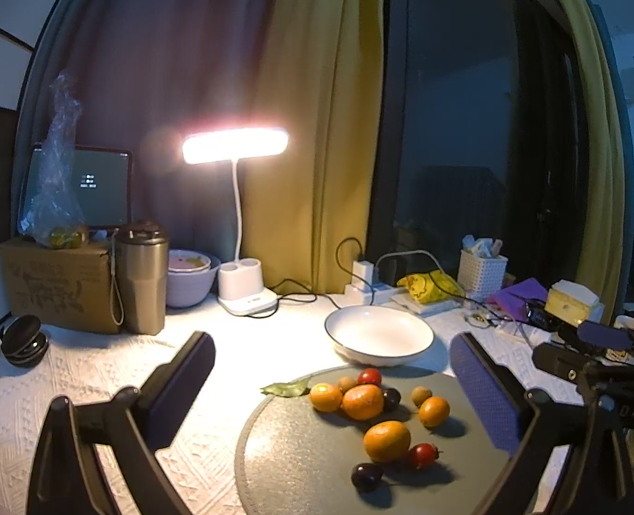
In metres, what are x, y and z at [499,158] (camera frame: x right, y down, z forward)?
(0.676, -0.371, 0.844)

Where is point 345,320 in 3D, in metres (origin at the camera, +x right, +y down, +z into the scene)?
(0.049, 0.109, 0.479)

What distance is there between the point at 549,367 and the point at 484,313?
0.451 metres

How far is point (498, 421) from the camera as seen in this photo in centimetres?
6.3

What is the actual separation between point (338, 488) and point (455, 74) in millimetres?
999

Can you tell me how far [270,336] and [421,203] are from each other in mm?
538

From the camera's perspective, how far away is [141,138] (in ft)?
1.481

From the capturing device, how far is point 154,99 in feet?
1.413

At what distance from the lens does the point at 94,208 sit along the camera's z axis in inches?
15.59

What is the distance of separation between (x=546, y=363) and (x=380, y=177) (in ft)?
1.906

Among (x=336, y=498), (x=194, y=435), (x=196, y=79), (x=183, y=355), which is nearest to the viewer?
(x=183, y=355)

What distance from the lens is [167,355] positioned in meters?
0.332

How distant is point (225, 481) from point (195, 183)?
516 millimetres

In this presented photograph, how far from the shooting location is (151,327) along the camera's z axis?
36.7cm

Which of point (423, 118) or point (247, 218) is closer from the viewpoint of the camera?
point (247, 218)

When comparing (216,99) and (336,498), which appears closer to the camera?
(336,498)

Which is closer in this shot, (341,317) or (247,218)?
(341,317)

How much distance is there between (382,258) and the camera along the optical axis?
25.02 inches

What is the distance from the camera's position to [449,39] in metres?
0.623

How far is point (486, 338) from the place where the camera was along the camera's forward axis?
0.441 meters

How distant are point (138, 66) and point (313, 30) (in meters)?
0.359

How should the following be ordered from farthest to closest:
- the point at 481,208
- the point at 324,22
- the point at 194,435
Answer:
the point at 481,208
the point at 324,22
the point at 194,435

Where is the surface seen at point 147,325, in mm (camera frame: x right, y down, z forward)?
(-257, 102, 360)
